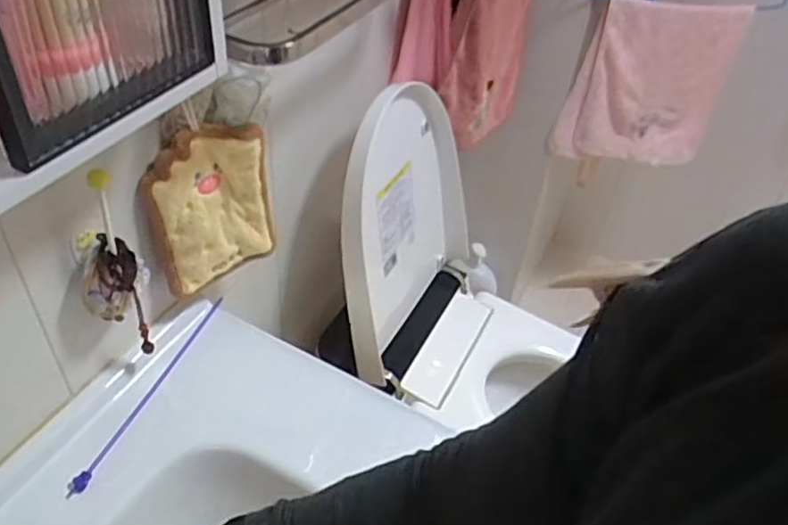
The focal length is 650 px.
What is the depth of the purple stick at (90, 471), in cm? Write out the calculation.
Endpoints: (221, 304), (67, 497)
True size ≈ 29.5 cm
Size in the image = √((221 − 67)² + (497 − 304)²) = 247 px
Distance = focal length × true size / size in the image = 650 × 29.5 / 247 = 77.6 cm
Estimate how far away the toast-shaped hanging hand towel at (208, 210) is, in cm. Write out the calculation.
Endpoints: (201, 124), (201, 290)
True size ≈ 19.7 cm
Size in the image = 290 − 124 = 166 px
Distance = focal length × true size / size in the image = 650 × 19.7 / 166 = 77.1 cm
